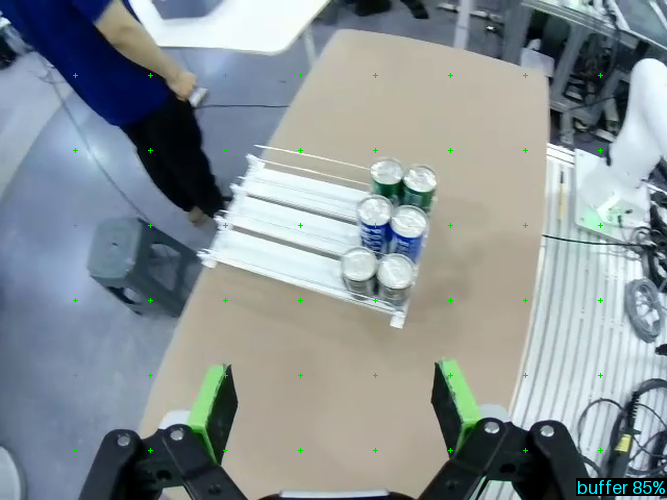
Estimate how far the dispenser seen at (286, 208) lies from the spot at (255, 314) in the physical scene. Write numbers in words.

Twenty-one centimetres.

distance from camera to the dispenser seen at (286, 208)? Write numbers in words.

Seventy-one centimetres.

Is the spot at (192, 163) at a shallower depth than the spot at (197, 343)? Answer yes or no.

No.

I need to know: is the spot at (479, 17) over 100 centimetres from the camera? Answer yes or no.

Yes.

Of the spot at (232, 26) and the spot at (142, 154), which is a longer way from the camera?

The spot at (142, 154).

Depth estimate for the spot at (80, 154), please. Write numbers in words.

Two hundred ten centimetres.

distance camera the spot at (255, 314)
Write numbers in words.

Sixty-four centimetres.

